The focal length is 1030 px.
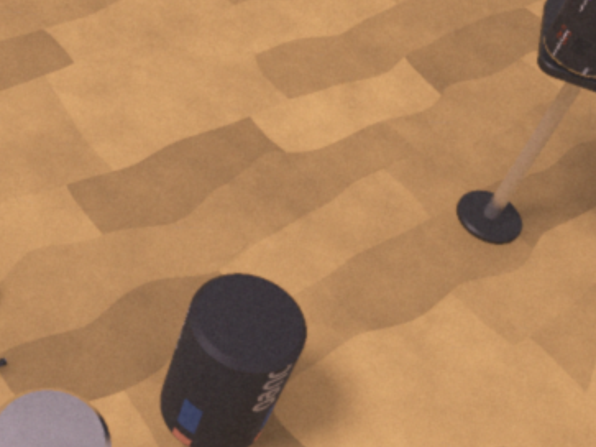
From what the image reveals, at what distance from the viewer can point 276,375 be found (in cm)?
61.1

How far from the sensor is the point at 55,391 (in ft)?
1.759

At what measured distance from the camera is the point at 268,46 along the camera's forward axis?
0.974 metres

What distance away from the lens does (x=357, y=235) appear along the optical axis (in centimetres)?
84.5

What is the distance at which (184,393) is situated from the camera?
0.639m

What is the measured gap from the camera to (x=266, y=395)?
24.68 inches

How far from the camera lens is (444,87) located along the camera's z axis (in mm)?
1003

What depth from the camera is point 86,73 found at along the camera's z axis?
0.883 m
